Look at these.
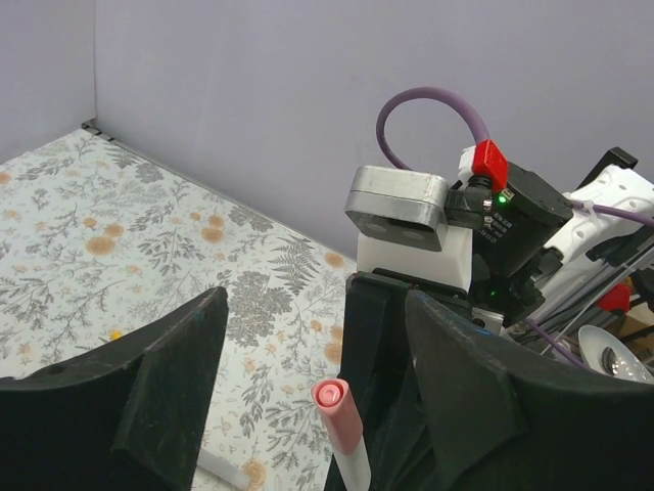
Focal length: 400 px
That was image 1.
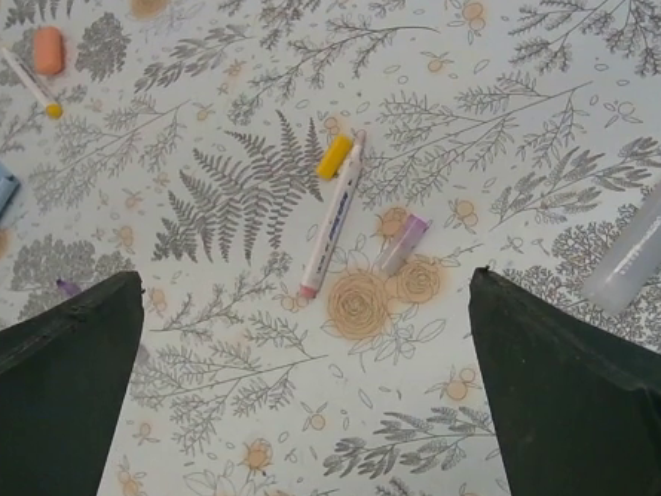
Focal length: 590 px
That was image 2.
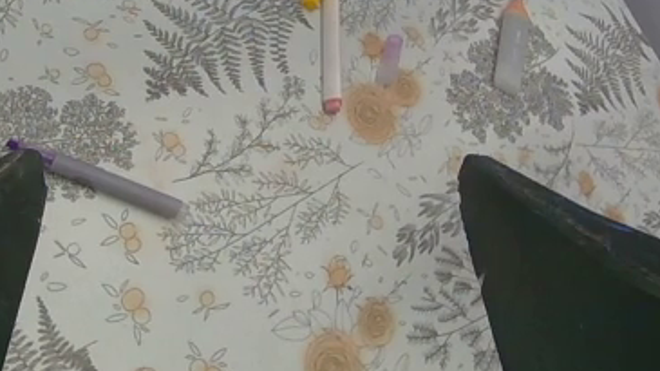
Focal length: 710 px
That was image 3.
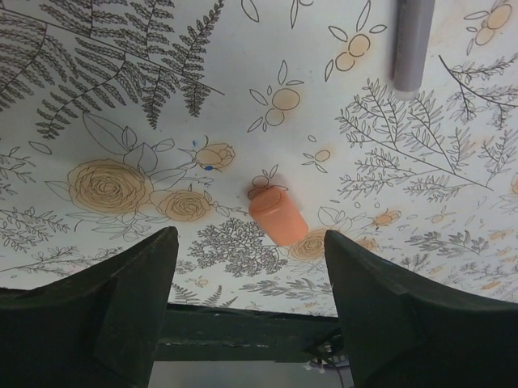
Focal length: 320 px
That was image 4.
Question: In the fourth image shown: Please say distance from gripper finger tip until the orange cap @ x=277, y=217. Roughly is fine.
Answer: About 3 cm from the orange cap @ x=277, y=217.

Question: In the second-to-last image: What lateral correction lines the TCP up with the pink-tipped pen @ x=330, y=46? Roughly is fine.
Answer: Looks like 5 cm to the right.

